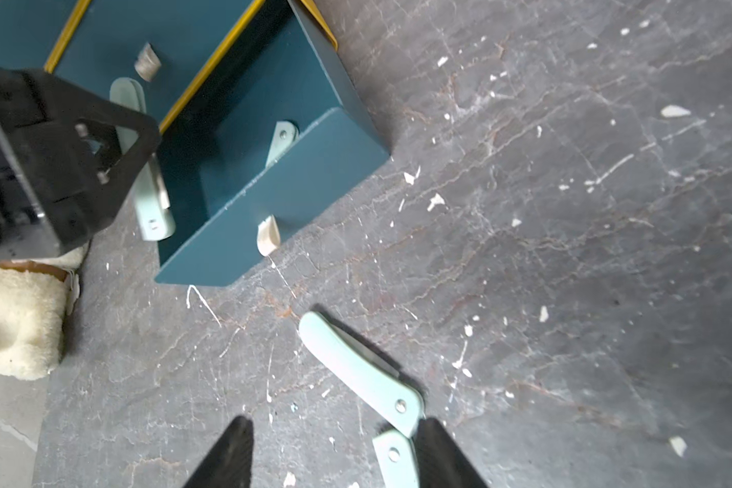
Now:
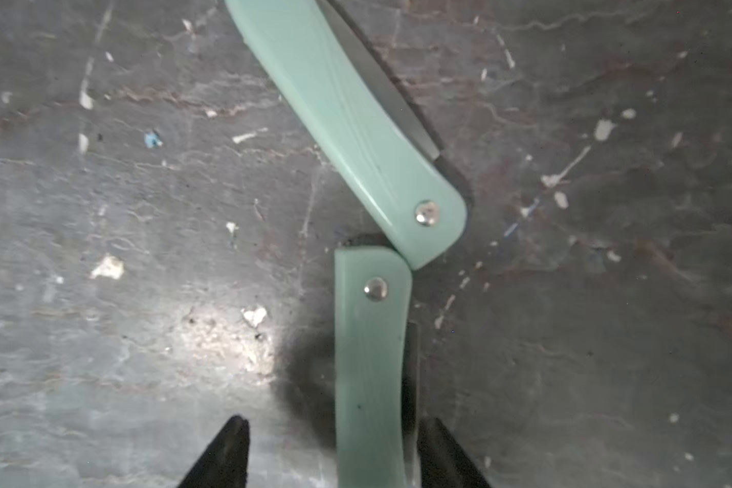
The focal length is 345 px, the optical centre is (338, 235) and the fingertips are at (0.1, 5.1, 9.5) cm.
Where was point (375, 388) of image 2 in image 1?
out of view
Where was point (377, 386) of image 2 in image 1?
out of view
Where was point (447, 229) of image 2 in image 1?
[411, 411]
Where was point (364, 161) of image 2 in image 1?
[368, 390]
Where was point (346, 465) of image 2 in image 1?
out of view
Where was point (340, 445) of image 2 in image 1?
out of view
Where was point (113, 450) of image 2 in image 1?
out of view
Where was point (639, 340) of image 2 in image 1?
[554, 444]
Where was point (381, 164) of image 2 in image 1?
[374, 389]
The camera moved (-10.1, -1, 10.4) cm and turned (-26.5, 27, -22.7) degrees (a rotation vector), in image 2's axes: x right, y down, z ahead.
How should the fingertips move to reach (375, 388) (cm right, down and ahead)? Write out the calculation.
In image 1: out of view, so can't triangulate
Depth by eye ≈ 10.2 cm
Right of the camera ≈ 1.1 cm
Down from the camera ≈ 4.2 cm
From the fingertips = (right, down, depth) − fingertips = (1.1, 4.2, 10.2) − (0.1, 5.1, 9.5) = (1.0, -0.9, 0.7) cm
Between the fingers? maybe
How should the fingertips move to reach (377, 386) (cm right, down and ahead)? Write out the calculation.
In image 1: out of view, so can't triangulate
Depth by eye ≈ 10.2 cm
Right of the camera ≈ 1.2 cm
Down from the camera ≈ 4.2 cm
From the fingertips = (right, down, depth) − fingertips = (1.2, 4.2, 10.2) − (0.1, 5.1, 9.5) = (1.1, -0.9, 0.7) cm
Between the fingers? maybe
